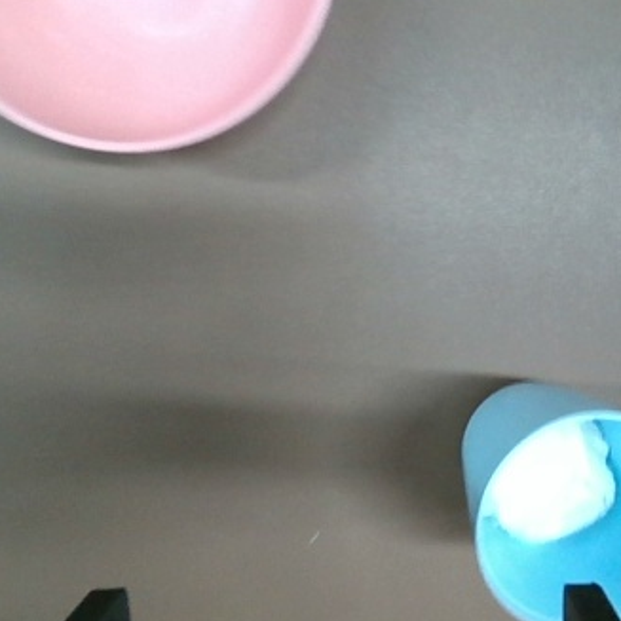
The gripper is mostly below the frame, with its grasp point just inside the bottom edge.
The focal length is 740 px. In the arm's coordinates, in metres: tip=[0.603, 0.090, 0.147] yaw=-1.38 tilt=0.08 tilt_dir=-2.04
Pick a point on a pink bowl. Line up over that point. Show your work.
Pink bowl: pixel (124, 10)
Where the gripper would land: (345, 412)
Error right in the picture ~ -0.076 m
Error up in the picture ~ 0.157 m
Picture right, in the arm's axes = (cos(yaw), sin(yaw)) = (cos(-1.38), sin(-1.38)) = (0.190, -0.982)
Picture up, in the arm's axes = (-sin(yaw), cos(yaw)) = (0.982, 0.190)
Move = error right * picture right + error up * picture up = -0.076 * (0.190, -0.982) + 0.157 * (0.982, 0.190) = (0.140, 0.104) m
Target = tip + move = (0.603, 0.090) + (0.140, 0.104) = (0.743, 0.194) m
Length of the move = sqrt(0.140**2 + 0.104**2) = 0.174 m
Lined up to begin with (within 0.02 m)? 0.174 >= 0.02, so no
